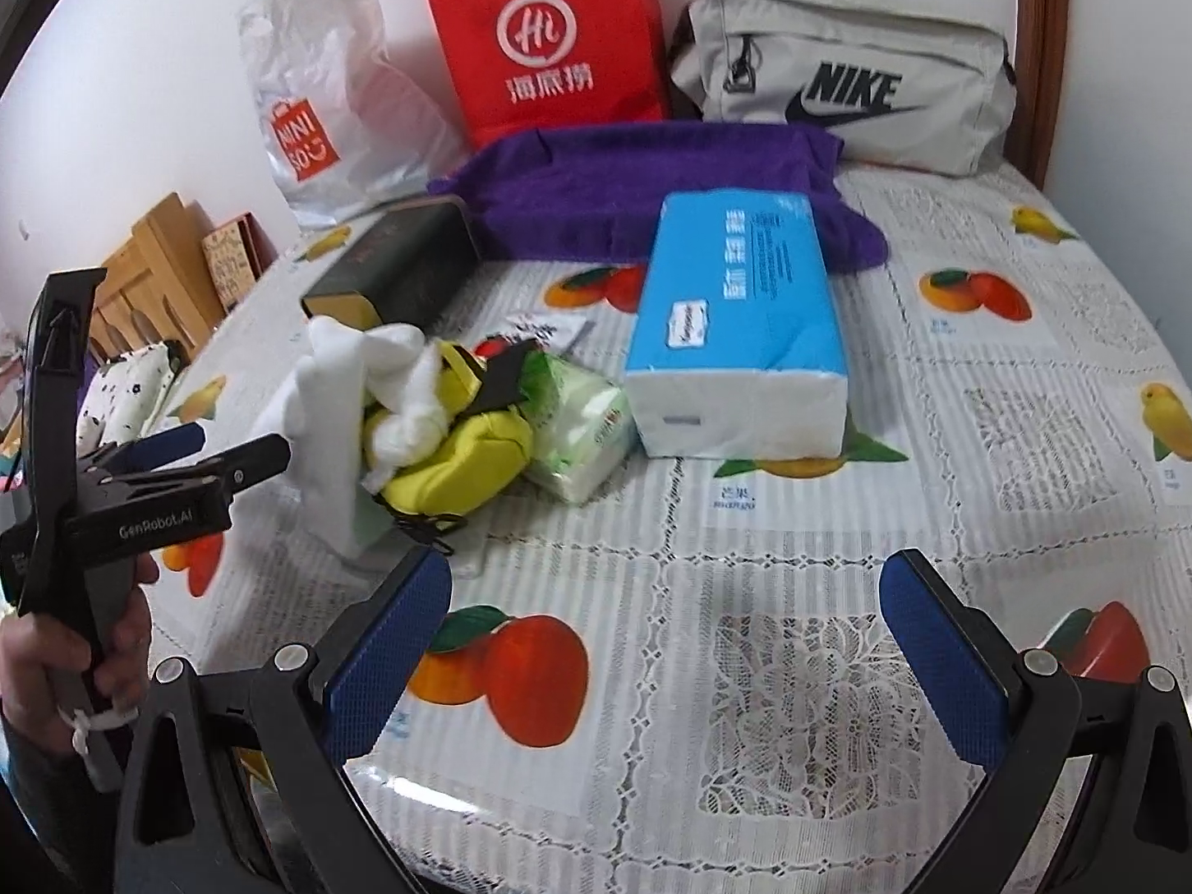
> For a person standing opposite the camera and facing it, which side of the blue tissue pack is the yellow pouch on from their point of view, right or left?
right
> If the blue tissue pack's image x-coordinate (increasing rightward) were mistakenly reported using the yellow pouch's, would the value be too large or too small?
too small
